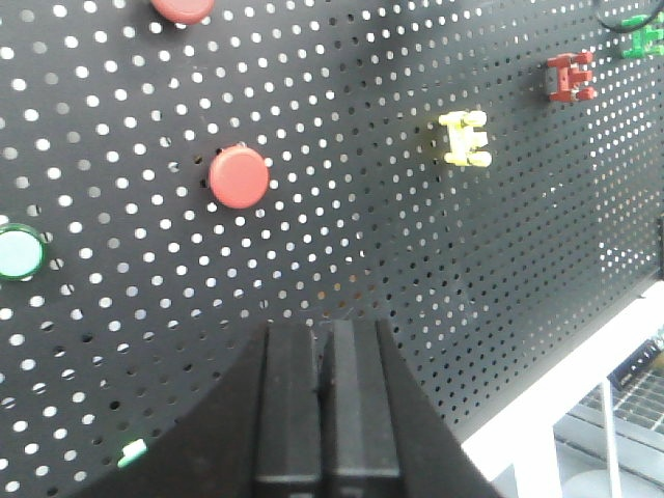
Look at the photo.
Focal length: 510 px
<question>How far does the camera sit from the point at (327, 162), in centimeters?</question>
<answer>38.0 cm.</answer>
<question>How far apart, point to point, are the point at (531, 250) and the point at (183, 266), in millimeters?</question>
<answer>370 mm.</answer>
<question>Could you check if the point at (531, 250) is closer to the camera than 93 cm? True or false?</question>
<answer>True.</answer>
